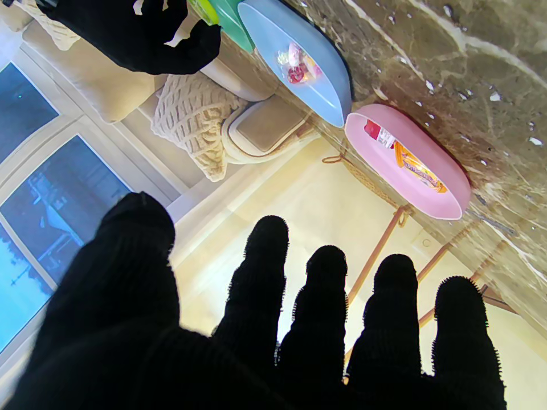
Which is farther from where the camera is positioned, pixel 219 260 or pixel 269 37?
pixel 219 260

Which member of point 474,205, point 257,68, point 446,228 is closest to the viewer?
point 474,205

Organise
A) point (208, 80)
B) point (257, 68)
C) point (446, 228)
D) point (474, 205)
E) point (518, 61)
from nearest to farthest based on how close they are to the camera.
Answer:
point (518, 61) < point (474, 205) < point (446, 228) < point (257, 68) < point (208, 80)

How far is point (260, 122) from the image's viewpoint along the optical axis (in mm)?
618

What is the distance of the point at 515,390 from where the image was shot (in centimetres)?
46.4

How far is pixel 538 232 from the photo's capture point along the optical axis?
219 mm

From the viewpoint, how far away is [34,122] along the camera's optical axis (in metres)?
0.634

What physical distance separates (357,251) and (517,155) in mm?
434

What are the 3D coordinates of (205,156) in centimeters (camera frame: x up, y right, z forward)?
(9.2, -12.6, 59.6)

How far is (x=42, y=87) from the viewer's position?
655 mm

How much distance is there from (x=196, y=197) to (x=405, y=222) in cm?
39.5

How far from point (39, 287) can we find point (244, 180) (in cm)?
40.5

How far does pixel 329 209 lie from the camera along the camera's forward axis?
61.3 cm

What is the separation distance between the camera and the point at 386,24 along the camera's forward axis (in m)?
0.173

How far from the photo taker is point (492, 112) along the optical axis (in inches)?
6.27

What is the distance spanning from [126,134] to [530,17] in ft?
2.105

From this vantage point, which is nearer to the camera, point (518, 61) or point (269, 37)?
point (518, 61)

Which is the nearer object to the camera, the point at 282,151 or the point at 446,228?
the point at 446,228

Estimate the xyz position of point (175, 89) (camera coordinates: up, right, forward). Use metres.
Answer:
(0.231, -0.193, 0.632)

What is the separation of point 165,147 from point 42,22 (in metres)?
0.446

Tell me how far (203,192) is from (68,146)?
0.921 feet

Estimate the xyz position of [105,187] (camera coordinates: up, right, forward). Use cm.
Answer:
(3.2, -31.1, 59.2)

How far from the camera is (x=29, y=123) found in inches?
24.97
